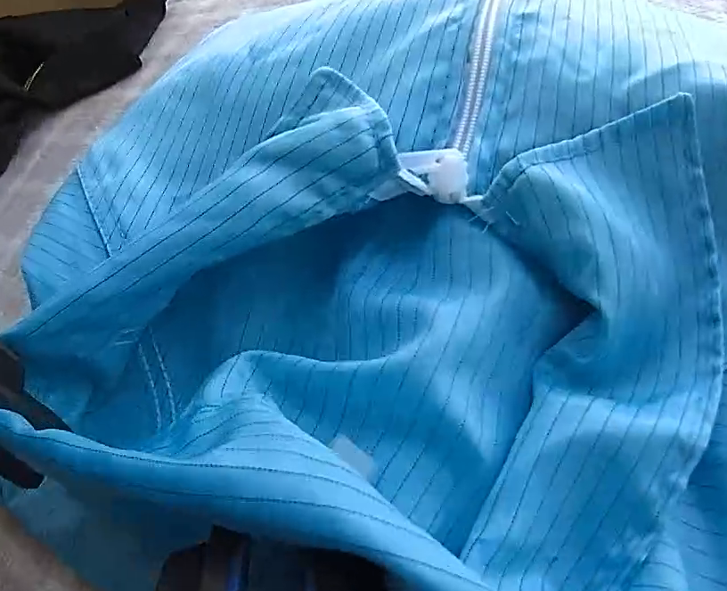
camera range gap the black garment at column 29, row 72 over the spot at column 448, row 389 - 18.4cm
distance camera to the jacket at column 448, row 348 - 11.6cm
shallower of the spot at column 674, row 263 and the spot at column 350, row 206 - The spot at column 674, row 263
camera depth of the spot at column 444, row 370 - 11.4cm
